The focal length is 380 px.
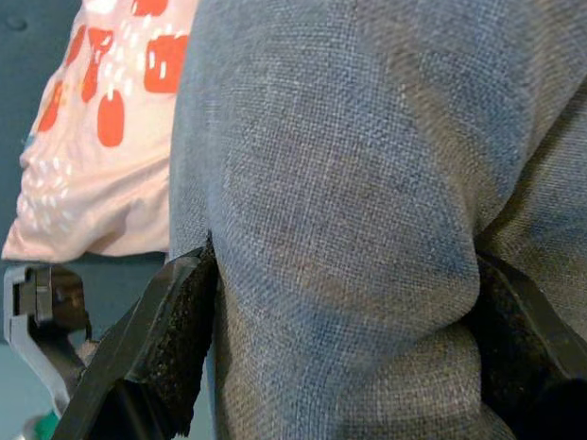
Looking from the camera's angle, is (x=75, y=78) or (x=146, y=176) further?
(x=75, y=78)

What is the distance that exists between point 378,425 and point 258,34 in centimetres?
7.7

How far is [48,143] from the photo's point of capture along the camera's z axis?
453 mm

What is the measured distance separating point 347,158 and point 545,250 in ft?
0.21

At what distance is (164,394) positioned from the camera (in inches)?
2.66

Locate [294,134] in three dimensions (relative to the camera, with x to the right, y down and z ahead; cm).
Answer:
(0.0, -1.5, 6.8)

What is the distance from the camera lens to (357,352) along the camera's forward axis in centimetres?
6.5

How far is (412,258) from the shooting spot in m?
0.07

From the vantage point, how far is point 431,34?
0.204ft

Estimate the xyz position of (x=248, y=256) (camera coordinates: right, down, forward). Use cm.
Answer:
(-0.9, 0.7, 7.3)

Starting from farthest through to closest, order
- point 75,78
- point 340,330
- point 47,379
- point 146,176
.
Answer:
point 75,78 → point 146,176 → point 47,379 → point 340,330

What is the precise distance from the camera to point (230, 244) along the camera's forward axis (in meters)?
0.08

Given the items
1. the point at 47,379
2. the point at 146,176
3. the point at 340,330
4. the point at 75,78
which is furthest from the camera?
the point at 75,78

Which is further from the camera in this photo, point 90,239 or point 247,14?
point 90,239

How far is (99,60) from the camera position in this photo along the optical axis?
0.41 m

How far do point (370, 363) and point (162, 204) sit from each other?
33.1 cm

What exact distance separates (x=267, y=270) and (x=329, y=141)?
0.03 meters

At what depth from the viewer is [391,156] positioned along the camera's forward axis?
2.52 inches

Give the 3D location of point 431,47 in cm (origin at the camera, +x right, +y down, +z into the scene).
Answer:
(2.3, -2.9, 6.3)

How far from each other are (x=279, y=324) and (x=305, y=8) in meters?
0.06

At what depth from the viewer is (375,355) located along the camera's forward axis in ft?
0.22

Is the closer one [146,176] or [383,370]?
[383,370]
